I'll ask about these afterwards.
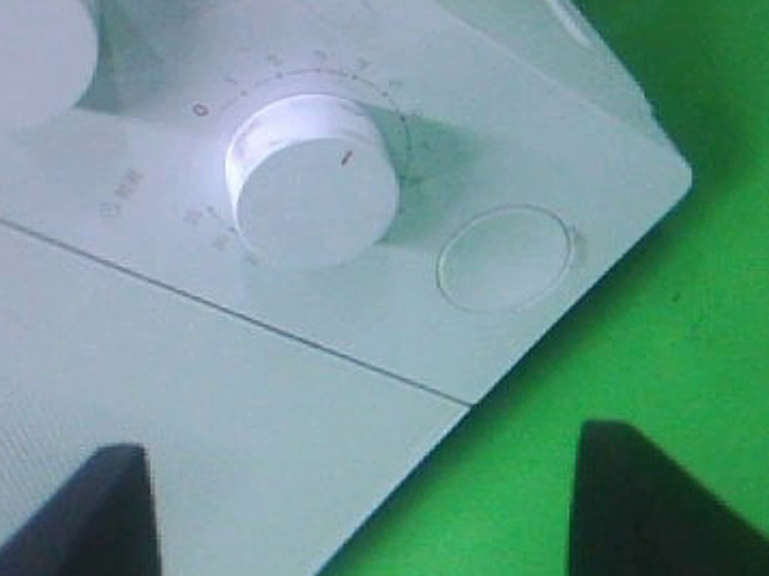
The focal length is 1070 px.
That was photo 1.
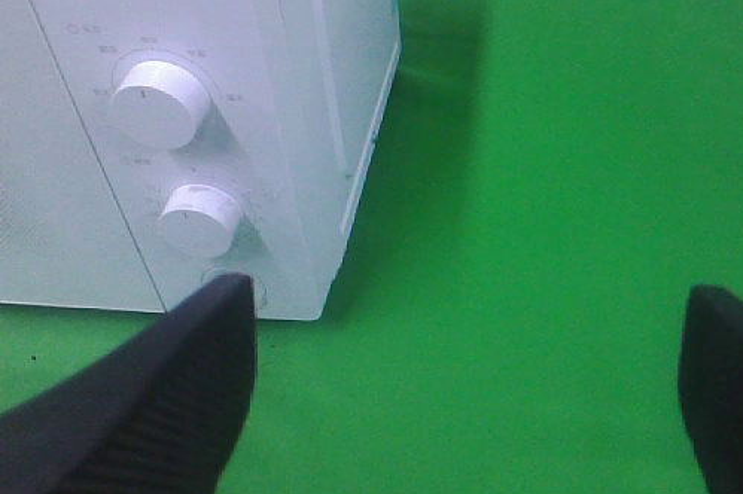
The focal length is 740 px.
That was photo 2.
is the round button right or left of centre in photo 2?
Left.
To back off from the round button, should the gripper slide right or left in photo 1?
Left.
